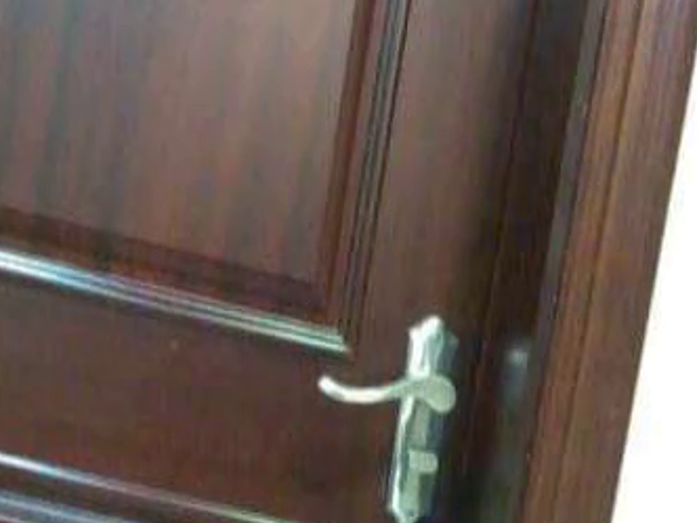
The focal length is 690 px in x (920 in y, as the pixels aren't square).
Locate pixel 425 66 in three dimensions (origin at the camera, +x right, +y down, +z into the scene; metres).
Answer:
(0.065, -0.129, 0.647)

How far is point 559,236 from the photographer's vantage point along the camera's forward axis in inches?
22.24

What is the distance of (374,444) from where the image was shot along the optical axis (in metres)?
0.63

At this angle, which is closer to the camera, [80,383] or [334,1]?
[80,383]

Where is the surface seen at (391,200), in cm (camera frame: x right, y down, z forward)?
(3.6, -4.0, 64.0)

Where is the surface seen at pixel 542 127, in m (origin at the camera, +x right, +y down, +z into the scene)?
(0.158, -0.081, 0.614)

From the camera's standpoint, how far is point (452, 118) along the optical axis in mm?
650

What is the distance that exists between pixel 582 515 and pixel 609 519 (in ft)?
0.06

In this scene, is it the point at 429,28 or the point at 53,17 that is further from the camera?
the point at 429,28

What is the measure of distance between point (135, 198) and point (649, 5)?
0.42 metres

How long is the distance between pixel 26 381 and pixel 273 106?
29.1 cm

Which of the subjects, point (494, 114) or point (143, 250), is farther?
point (494, 114)

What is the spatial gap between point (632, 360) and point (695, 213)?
0.11 m

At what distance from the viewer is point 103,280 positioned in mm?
592

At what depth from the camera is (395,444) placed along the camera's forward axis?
62.7 centimetres

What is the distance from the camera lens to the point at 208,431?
605mm

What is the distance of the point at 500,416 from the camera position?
0.59 metres

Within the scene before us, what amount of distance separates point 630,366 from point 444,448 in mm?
165

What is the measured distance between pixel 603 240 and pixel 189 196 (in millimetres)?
336

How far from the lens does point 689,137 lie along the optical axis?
58.7 centimetres

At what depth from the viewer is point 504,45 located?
659mm
